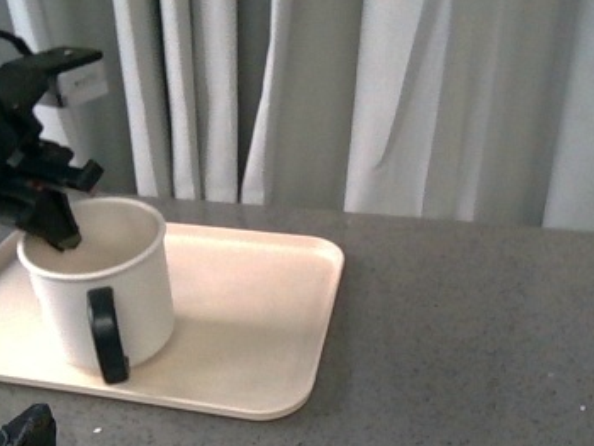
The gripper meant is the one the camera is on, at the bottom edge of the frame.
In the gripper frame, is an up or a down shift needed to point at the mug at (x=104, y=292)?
Down.
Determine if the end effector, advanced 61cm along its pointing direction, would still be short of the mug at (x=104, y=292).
No.
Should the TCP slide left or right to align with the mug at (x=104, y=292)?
left
